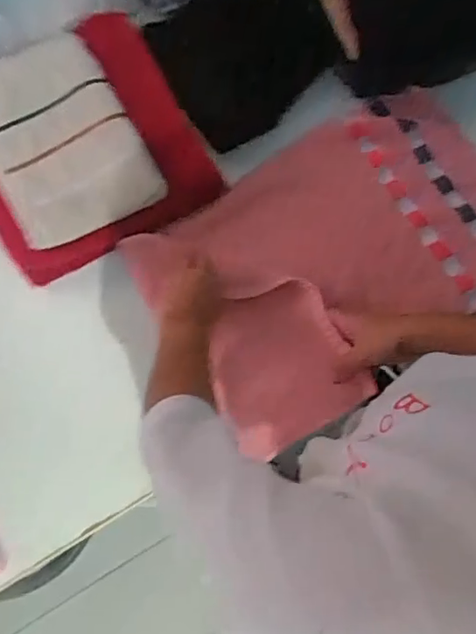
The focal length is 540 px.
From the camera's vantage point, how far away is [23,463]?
2.047 feet

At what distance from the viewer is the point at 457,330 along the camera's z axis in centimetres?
51.3

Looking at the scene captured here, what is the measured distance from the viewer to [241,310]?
0.629 meters

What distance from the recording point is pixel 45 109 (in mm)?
654

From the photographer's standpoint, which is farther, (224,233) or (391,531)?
(224,233)

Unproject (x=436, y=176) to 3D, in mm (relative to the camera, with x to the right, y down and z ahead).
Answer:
(254, -179, 703)

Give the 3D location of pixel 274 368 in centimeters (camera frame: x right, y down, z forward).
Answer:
(4.2, 6.0, 61.2)

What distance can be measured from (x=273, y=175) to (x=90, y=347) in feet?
1.050

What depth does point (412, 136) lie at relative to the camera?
28.02 inches

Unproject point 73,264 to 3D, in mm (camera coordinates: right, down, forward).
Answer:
(-193, -60, 640)

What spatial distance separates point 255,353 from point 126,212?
0.728 ft

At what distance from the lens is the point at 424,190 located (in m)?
0.697

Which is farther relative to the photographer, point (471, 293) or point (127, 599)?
point (127, 599)

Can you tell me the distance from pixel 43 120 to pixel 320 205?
1.132 ft

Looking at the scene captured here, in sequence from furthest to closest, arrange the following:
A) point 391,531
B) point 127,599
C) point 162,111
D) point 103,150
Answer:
1. point 127,599
2. point 162,111
3. point 103,150
4. point 391,531

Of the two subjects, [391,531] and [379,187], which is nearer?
[391,531]

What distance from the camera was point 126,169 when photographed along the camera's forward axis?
2.045 feet

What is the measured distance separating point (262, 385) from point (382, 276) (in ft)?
0.641

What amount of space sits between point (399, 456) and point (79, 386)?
525mm

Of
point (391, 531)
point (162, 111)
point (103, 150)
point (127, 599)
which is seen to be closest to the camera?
point (391, 531)

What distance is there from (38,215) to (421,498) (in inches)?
20.81

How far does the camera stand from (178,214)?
0.662m

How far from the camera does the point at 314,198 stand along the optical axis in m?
0.684
